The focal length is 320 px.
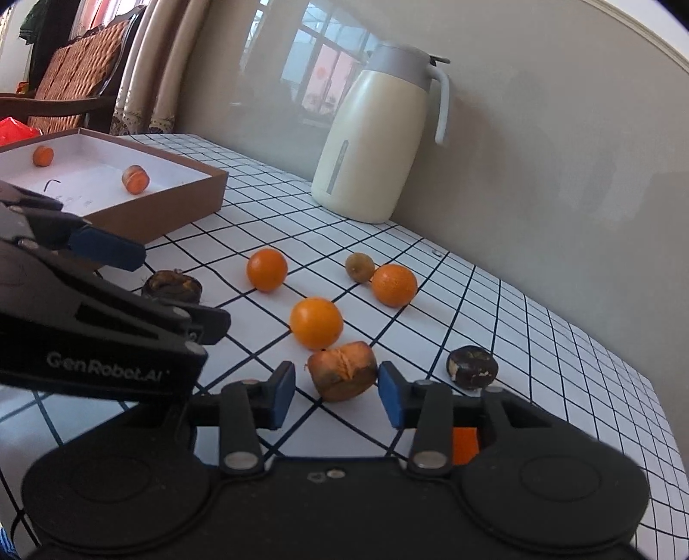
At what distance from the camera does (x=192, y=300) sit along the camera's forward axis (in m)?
0.18

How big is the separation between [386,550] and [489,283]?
0.46m

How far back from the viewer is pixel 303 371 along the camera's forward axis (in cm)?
18.7

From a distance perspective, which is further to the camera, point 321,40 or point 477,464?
point 321,40

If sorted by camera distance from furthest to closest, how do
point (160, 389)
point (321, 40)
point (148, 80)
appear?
point (148, 80) → point (321, 40) → point (160, 389)

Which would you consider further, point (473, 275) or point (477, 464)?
point (473, 275)

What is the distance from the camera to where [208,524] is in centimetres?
3.9

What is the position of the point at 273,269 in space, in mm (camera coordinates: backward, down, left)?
(-233, -17, 47)

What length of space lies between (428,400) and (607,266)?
0.51 metres

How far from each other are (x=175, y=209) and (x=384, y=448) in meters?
0.26

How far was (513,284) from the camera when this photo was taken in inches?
18.65

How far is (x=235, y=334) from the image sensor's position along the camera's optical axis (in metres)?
0.20

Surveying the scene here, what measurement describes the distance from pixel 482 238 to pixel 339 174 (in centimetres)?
25.1

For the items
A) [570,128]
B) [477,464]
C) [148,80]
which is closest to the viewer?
[477,464]

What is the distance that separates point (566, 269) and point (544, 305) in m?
0.07

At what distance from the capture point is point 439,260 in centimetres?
43.6

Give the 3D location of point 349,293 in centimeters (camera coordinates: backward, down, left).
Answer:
(-28.3, 0.0, -1.1)

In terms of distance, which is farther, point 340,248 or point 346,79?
point 346,79

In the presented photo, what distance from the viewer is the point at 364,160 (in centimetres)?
41.1

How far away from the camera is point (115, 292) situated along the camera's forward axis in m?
0.08

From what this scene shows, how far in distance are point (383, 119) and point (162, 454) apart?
437 millimetres

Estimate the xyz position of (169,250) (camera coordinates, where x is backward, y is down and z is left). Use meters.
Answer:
(-0.247, -0.036, 0.143)

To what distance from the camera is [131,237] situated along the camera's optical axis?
0.721 feet
